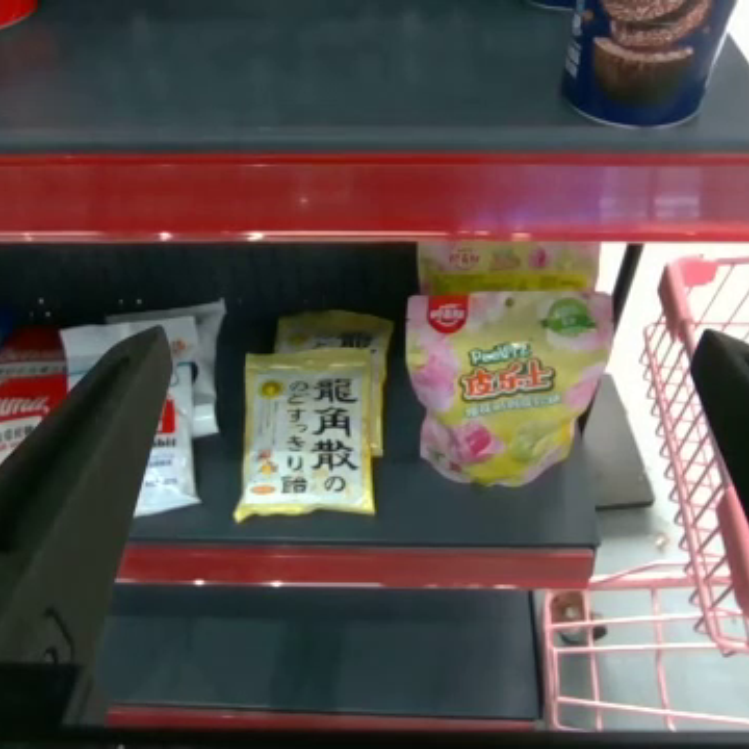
1. check: width of the yellow packet @ (306, 475) < 20 cm?
A: No B: Yes
B
